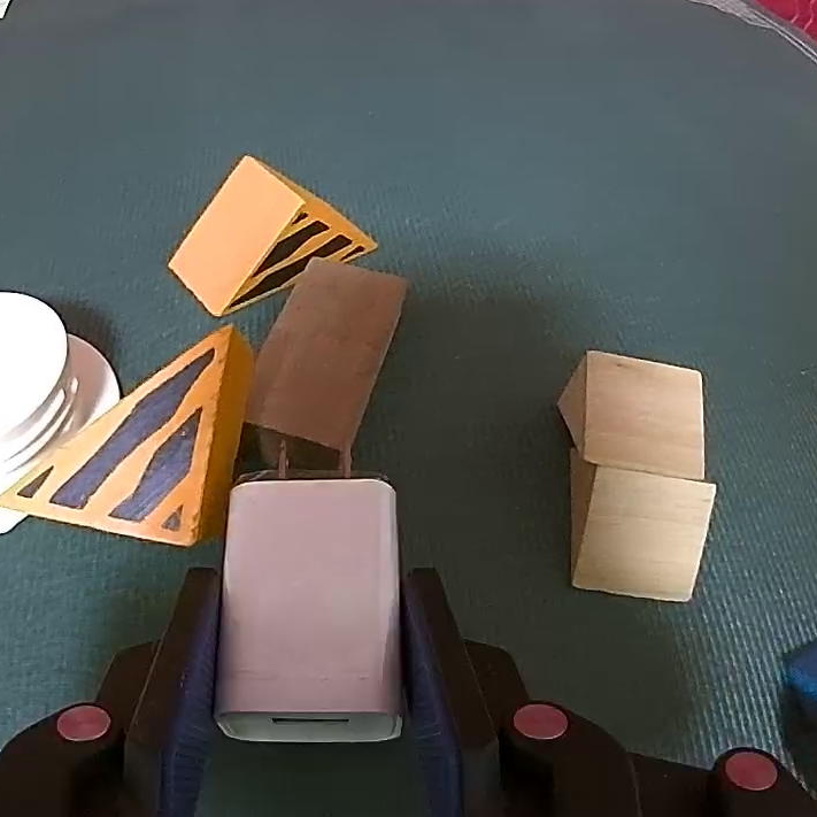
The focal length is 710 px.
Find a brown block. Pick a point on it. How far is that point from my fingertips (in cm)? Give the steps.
Where the fingertips would meet: at (317, 586), depth ≈ 13.1 cm
Brown block: at (329, 339), depth ≈ 16.9 cm
Ahead = object depth - fingertip depth = 16.9 - 13.1 = 3.8 cm
Right of the fingertips ≈ 0.3 cm
Down from the fingertips ≈ -5.0 cm
Distance = √(ahead² + right² + down²) = √(3.8² + 0.3² + (-5.0)²) = 6.3 cm
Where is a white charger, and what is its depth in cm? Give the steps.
Position in the image: (310, 650)
Opposite edges: (222, 609), (398, 609)
Span in the image = 398 - 222 = 176 px
Actual span ≈ 2.8 cm
Depth = focal length × actual span / span in the image = 710 × 2.8 / 176 = 11.3 cm
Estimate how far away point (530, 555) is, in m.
0.15
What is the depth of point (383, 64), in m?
0.31
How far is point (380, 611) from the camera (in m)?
0.11
